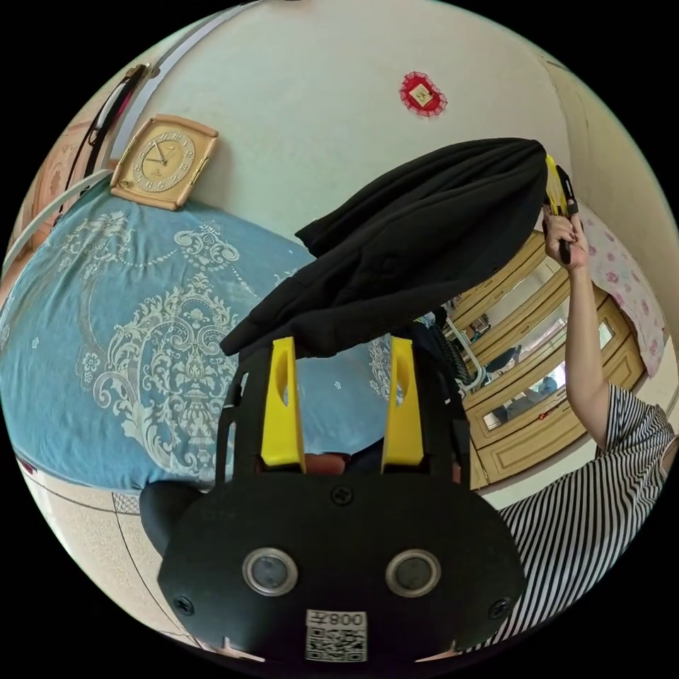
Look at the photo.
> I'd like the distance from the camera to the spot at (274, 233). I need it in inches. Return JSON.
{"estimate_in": 49.8}
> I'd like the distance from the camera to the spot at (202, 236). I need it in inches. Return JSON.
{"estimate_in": 30.0}
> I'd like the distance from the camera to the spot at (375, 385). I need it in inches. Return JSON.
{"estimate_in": 39.7}
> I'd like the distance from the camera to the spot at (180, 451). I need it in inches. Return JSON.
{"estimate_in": 13.2}
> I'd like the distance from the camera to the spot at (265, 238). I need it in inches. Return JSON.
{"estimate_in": 44.5}
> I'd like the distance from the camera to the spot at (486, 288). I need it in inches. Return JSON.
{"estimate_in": 81.1}
